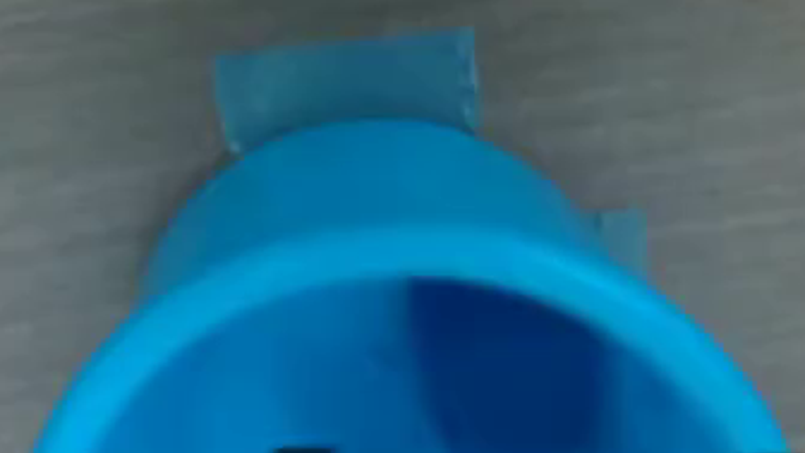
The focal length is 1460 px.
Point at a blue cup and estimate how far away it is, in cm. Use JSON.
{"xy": [444, 260], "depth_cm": 17.4}
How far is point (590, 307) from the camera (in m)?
0.174
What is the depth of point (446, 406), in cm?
24.9
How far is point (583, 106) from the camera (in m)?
0.245
